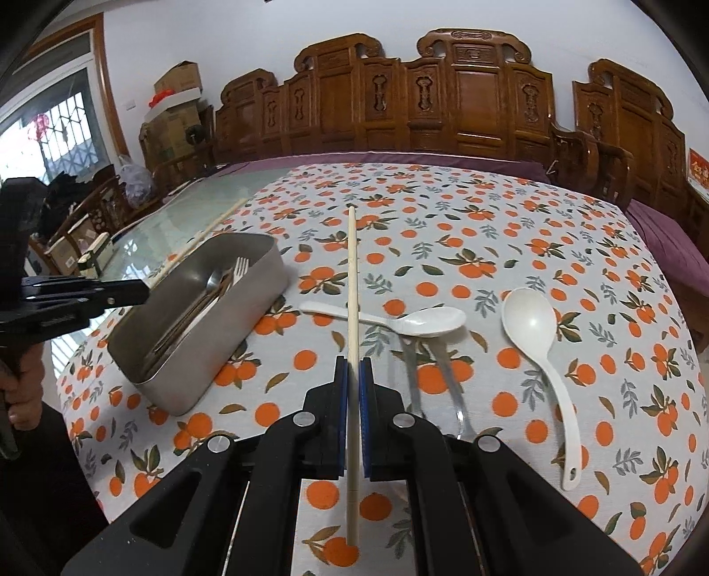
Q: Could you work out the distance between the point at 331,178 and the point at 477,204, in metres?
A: 0.327 metres
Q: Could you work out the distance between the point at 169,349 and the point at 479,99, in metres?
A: 1.329 metres
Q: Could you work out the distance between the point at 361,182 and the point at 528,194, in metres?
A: 0.339 metres
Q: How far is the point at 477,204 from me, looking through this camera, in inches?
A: 15.6 inches
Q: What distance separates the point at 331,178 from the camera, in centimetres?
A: 57.1 centimetres
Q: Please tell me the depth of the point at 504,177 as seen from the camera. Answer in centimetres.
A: 48.5 centimetres
